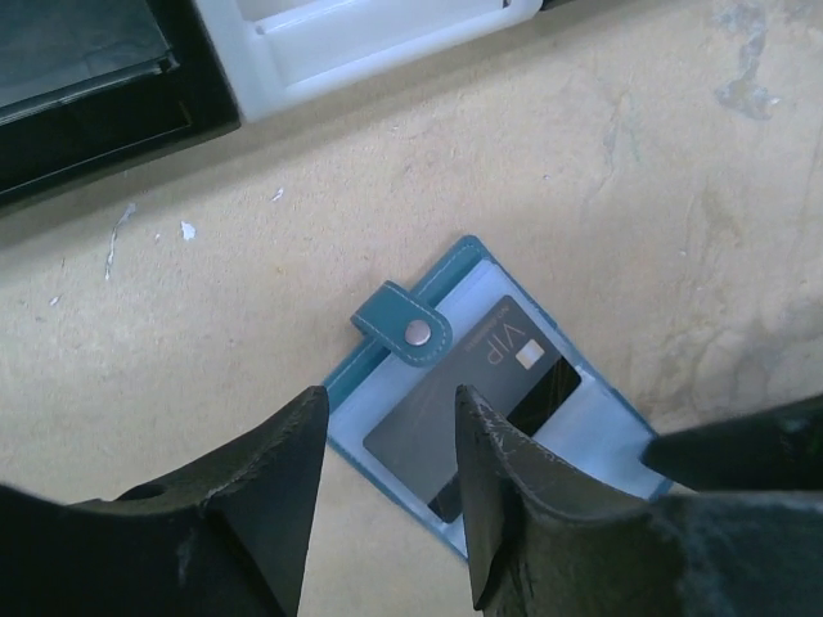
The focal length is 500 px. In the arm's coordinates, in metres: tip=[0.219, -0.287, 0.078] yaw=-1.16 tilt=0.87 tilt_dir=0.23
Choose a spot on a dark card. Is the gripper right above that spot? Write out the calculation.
Dark card: at (507, 359)
Spot straight below the gripper: (367, 377)
Gap right in the picture: about 0.057 m
Gap up in the picture: about 0.007 m
Picture right, in the arm's axes = (cos(yaw), sin(yaw)) = (cos(-1.16), sin(-1.16)) = (0.399, -0.917)
Picture up, in the arm's axes = (-sin(yaw), cos(yaw)) = (0.917, 0.399)
Move = gap right * picture right + gap up * picture up = 0.057 * (0.399, -0.917) + 0.007 * (0.917, 0.399) = (0.029, -0.049) m
New position = tip + move = (0.219, -0.287) + (0.029, -0.049) = (0.248, -0.336) m
Length of the move = sqrt(0.029^2 + (-0.049)^2) = 0.057 m
Lined up (within 0.02 m)? 0.057 >= 0.02, so no
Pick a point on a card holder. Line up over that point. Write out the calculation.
Card holder: at (416, 328)
Spot straight below the gripper: (367, 377)
Gap right in the picture: about 0.014 m
Gap up in the picture: about 0.019 m
Picture right, in the arm's axes = (cos(yaw), sin(yaw)) = (cos(-1.16), sin(-1.16)) = (0.399, -0.917)
Picture up, in the arm's axes = (-sin(yaw), cos(yaw)) = (0.917, 0.399)
Move = gap right * picture right + gap up * picture up = 0.014 * (0.399, -0.917) + 0.019 * (0.917, 0.399) = (0.023, -0.005) m
New position = tip + move = (0.219, -0.287) + (0.023, -0.005) = (0.242, -0.292) m
Length of the move = sqrt(0.023^2 + (-0.005)^2) = 0.024 m
Lined up already (within 0.02 m)? 0.024 >= 0.02, so no
